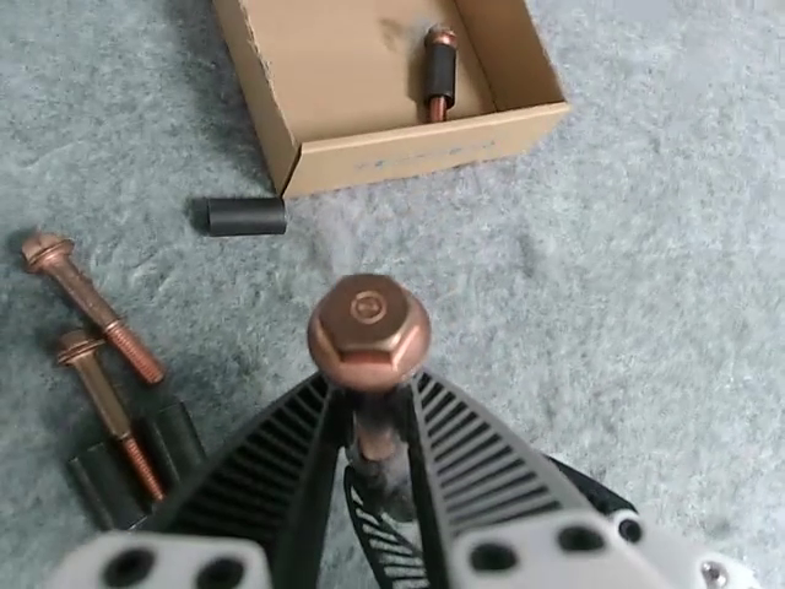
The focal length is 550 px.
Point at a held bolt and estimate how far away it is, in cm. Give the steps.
Position in the image: (368, 331)
Edge pixels: (335, 383), (430, 334)
Size in the image = √((430 − 335)² + (383 − 334)²) = 107 px
True size ≈ 1.8 cm
Distance = focal length × true size ÷ size in the image = 550 × 1.8 ÷ 107 = 9.3 cm
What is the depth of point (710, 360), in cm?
34.2
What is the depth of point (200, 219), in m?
0.255
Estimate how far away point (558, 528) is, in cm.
7.1
